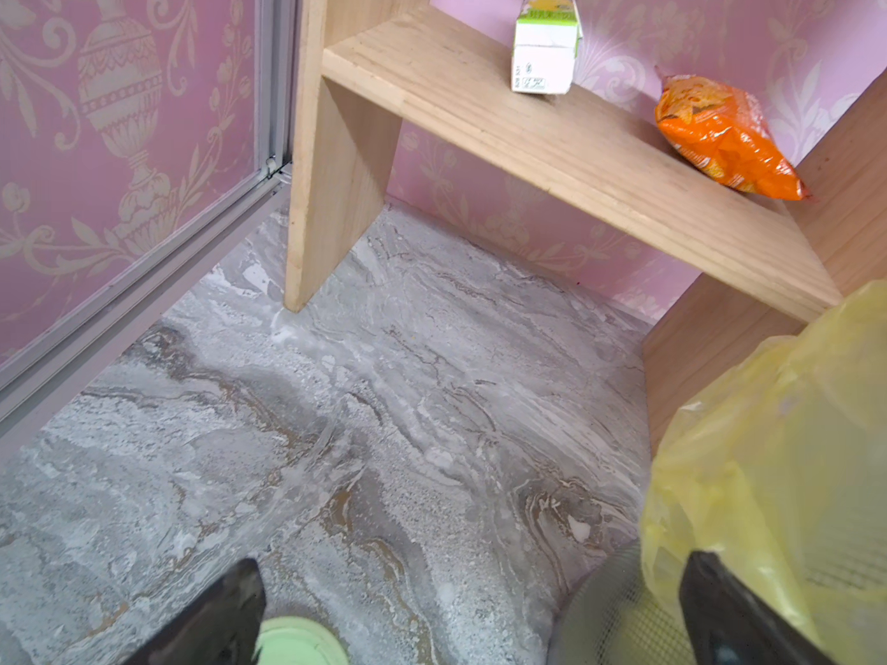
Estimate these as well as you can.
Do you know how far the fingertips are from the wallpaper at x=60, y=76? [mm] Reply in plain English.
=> About 398 mm from the wallpaper at x=60, y=76.
